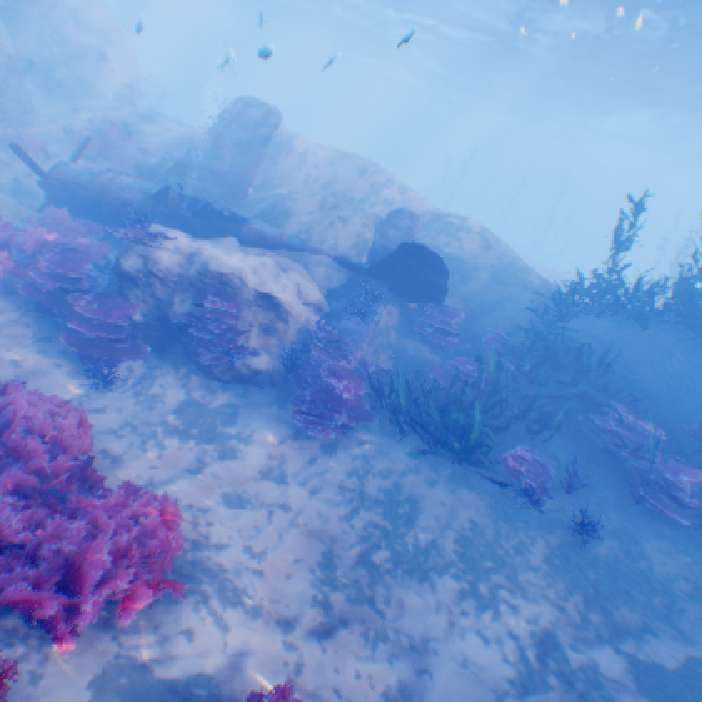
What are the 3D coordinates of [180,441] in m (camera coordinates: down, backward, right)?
(1.41, -8.93, -2.72)

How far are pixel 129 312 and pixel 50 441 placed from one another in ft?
10.6

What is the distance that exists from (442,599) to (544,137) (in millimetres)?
67747

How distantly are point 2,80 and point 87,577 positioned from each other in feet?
64.9

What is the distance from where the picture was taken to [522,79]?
38.9 m

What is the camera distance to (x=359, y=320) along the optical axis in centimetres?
1162

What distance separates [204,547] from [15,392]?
326cm

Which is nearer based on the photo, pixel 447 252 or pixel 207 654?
pixel 207 654

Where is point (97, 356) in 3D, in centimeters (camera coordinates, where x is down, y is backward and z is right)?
(4, -974, -447)

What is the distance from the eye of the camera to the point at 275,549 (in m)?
7.42

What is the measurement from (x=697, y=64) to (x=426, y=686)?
29908 millimetres

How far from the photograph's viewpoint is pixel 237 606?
612 centimetres

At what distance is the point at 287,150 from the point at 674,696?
1837cm

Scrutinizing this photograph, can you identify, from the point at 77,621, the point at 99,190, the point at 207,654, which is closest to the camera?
the point at 77,621

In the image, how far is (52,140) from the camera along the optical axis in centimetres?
2001

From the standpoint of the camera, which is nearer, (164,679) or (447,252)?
(164,679)

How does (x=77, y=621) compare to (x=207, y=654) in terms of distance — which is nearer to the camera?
(x=77, y=621)

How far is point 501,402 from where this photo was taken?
10372 millimetres

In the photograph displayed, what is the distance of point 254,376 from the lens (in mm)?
10492

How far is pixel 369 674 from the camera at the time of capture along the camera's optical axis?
19.2 feet

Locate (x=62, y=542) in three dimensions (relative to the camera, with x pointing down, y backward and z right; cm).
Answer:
(175, -525, -265)

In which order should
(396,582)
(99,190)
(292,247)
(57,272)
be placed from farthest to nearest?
(99,190) → (292,247) → (57,272) → (396,582)

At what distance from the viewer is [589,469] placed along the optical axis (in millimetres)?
9564
